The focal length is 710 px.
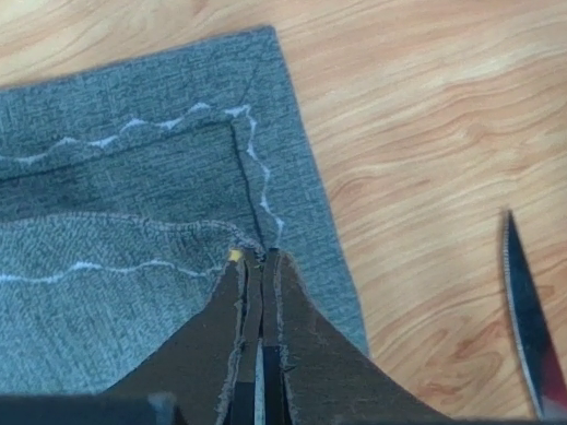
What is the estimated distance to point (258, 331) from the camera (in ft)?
0.331

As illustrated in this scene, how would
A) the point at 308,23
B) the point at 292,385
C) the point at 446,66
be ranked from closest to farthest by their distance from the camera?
1. the point at 292,385
2. the point at 308,23
3. the point at 446,66

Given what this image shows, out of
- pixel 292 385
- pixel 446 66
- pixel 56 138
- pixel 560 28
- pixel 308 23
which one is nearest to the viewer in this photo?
pixel 292 385

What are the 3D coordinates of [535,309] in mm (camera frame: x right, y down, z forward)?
(104, 40, 296)

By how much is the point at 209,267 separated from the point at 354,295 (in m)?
0.057

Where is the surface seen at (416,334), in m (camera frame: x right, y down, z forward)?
(0.051, 0.047, 0.278)

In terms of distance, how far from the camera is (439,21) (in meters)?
0.275

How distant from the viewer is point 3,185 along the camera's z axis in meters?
0.216

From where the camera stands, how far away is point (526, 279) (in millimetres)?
294

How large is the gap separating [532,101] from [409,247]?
0.083 metres

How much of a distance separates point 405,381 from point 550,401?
6.9 centimetres

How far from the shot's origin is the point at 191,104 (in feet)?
0.774

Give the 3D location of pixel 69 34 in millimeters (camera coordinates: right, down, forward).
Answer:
(-69, -57, 223)

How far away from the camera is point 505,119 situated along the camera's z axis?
289 millimetres

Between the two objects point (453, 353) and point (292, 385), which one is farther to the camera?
point (453, 353)

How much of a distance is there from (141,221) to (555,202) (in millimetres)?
176

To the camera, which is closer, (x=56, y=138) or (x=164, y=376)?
(x=164, y=376)

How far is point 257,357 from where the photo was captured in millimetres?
92

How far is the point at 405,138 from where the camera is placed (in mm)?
272

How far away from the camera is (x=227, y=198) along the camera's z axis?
0.242 m

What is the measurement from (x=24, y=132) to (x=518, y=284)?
199 mm

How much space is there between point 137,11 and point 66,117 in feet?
0.142

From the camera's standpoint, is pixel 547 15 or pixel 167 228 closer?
pixel 167 228
